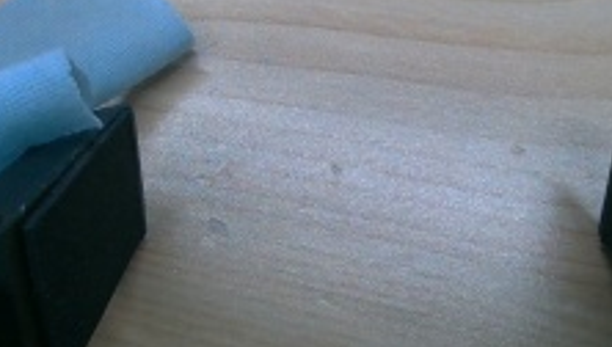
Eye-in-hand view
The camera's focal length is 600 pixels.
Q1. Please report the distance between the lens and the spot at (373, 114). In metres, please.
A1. 0.112

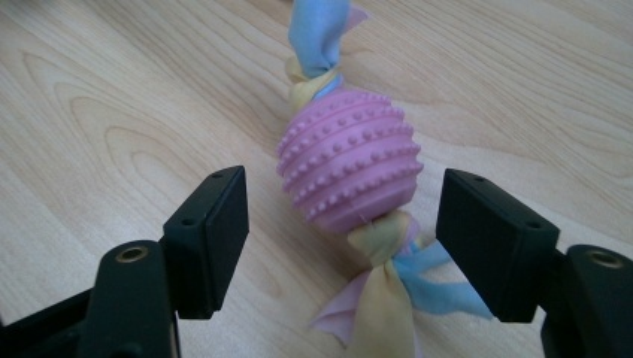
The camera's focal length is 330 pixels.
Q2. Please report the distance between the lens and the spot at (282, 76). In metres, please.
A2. 0.181

